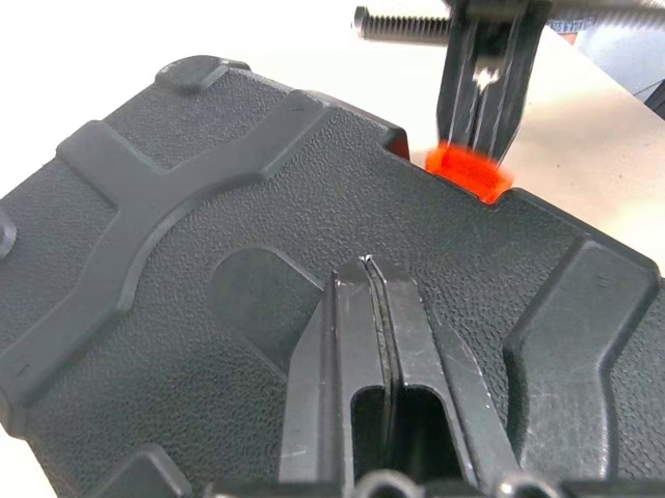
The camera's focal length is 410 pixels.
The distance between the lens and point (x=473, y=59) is 13.0 centimeters.
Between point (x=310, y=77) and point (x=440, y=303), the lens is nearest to point (x=440, y=303).
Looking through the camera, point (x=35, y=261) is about 13.7 centimeters away.
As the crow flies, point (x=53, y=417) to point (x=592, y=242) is 15.5 centimeters.
